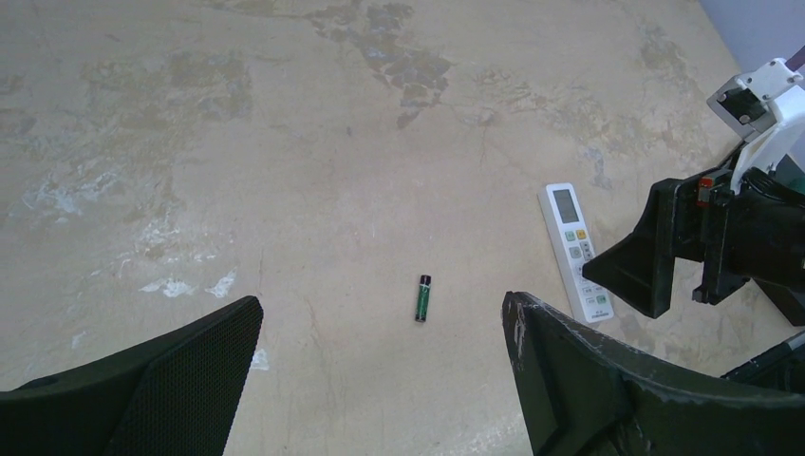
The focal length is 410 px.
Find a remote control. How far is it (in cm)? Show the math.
Location: (590, 304)
Endpoints: (554, 185), (596, 321)
Size in pixels = sqrt((596 - 554)**2 + (321 - 185)**2) = 142 px
Actual size ~ 14.7 cm
Depth = focal length * actual size / size in pixels = 410 * 14.7 / 142 = 42.4 cm
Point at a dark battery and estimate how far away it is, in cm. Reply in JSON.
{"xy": [421, 317], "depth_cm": 37.3}
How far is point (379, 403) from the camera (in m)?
0.35
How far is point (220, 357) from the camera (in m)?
0.12
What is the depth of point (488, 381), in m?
0.38
